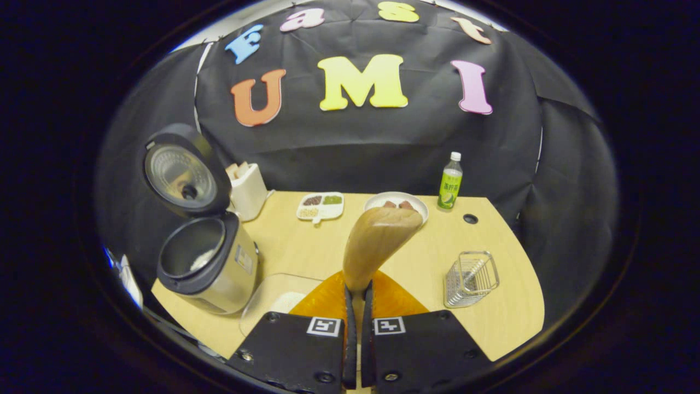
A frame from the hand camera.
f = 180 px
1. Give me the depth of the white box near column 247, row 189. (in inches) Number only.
19.7
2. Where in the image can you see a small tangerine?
No small tangerine in this image
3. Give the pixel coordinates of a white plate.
column 396, row 201
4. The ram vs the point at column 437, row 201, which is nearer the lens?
No ram in view
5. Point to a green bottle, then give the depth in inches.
column 450, row 189, 18.7 in
